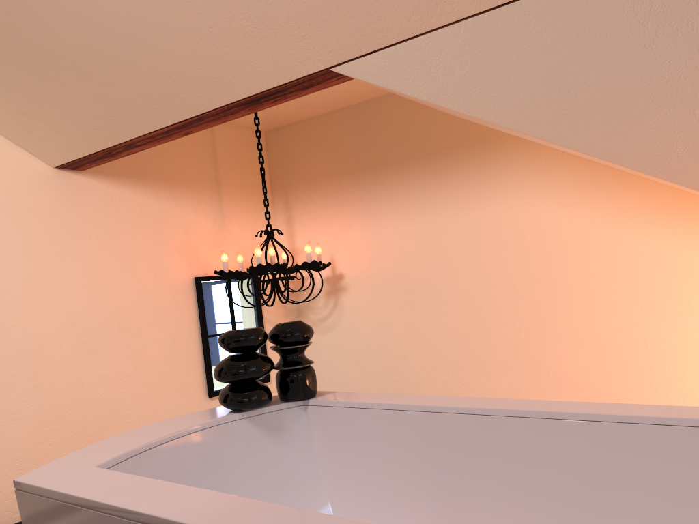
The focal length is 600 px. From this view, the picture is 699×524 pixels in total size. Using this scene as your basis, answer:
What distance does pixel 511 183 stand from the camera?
2.80 metres

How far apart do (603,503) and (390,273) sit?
213cm

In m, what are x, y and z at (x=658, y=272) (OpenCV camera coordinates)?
(1.26, -0.06, 2.46)

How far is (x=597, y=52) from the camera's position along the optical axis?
4.59 ft

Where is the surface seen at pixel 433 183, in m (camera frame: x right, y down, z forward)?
(0.42, -0.52, 3.04)

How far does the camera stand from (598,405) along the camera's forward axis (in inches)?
48.0

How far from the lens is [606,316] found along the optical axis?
102 inches

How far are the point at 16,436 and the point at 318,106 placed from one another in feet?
7.03

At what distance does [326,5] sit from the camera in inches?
60.3

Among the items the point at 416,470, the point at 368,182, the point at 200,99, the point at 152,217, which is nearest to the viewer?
the point at 416,470

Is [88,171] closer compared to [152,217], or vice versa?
[88,171]

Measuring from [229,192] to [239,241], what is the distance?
286 mm

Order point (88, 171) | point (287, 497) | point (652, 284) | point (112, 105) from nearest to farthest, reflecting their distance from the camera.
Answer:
point (287, 497) → point (112, 105) → point (652, 284) → point (88, 171)

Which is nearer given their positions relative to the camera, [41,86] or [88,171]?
[41,86]

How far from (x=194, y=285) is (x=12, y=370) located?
0.98 m

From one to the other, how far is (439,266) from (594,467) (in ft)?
6.32

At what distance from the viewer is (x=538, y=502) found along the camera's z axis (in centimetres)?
124

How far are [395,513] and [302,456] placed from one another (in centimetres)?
28

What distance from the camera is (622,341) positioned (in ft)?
8.40

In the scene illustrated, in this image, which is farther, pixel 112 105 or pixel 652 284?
pixel 652 284

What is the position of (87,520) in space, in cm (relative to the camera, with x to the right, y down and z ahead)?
(-41, 37, 95)

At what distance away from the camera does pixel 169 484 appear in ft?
3.18

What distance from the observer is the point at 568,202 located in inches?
104
